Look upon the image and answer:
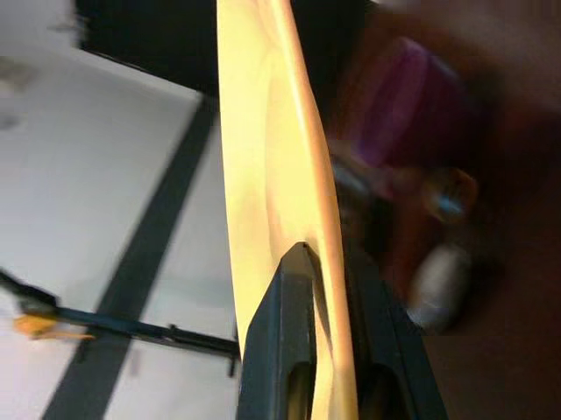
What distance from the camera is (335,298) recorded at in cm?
7.1

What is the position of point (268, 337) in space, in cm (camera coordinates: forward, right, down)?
(6.9, -0.3, 2.5)

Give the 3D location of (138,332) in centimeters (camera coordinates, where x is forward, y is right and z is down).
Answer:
(105.3, -42.9, 37.6)

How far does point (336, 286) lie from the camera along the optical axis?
71 mm

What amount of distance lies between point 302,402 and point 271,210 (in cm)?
9.8

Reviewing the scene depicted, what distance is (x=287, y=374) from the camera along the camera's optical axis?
6.2cm

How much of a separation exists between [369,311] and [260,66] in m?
0.11

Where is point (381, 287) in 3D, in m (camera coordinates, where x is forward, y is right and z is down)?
(0.080, 0.022, 0.018)

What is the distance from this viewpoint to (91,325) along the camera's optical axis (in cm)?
101.2

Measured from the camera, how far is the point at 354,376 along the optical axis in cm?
6.8

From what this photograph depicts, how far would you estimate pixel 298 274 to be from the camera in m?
0.08

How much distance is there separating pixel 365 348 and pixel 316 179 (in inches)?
1.35

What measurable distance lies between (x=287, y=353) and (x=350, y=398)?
0.02 meters

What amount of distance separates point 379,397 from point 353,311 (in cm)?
1.6

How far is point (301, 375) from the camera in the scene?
0.07 metres

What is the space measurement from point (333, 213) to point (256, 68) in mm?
104

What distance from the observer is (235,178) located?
0.676 ft

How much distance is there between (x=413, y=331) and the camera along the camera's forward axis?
0.07m
